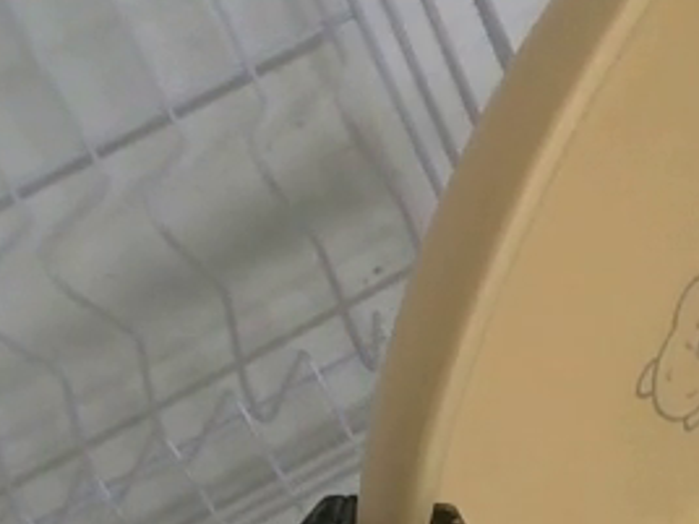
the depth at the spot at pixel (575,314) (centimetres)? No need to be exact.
About 15 cm
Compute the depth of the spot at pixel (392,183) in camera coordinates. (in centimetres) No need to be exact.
About 40 cm
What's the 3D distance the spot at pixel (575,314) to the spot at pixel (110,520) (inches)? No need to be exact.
About 12 in
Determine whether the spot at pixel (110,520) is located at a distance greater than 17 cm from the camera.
Yes
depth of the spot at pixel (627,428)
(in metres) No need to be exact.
About 0.17 m
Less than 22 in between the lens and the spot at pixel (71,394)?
Yes
